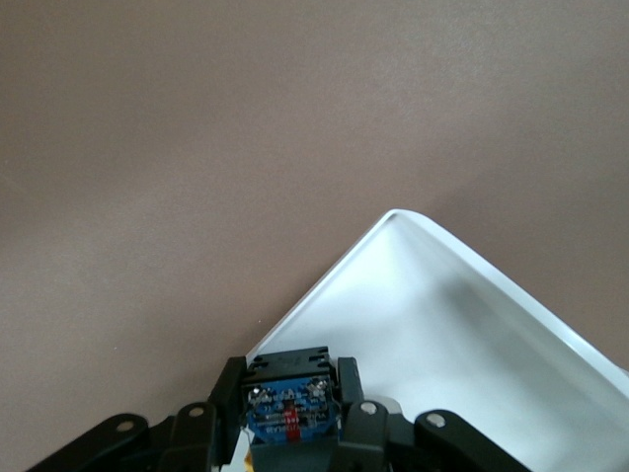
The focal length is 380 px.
Operator: What's the camera's distance to the surface at [423, 294]? Give it in metres. No need to be exact. Tell me briefly.
Robot: The depth of the surface at [423, 294] is 0.22 m.
Operator: how far is the open drawer near [471, 325] from the surface at [275, 345] in real life
Give it in metres. No need to be exact. Tell me briefly.
Robot: The distance separating the surface at [275, 345] and the open drawer near [471, 325] is roughly 0.12 m.
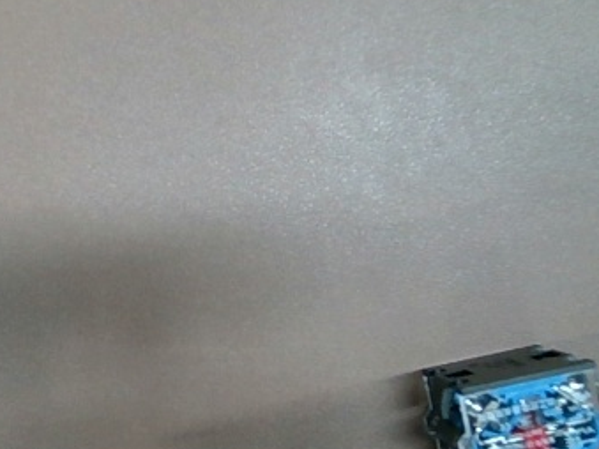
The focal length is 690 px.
Operator: What's the camera's distance to the surface at [573, 55]? Give it in metres. No need to be exact. Tell me briefly.
Robot: The depth of the surface at [573, 55] is 0.19 m.
Operator: how far is the surface at [573, 55] from the surface at [299, 289] in real life
Give it in metres. No need to be exact. Tell me briefly.
Robot: The distance separating the surface at [299, 289] and the surface at [573, 55] is roughly 0.09 m.
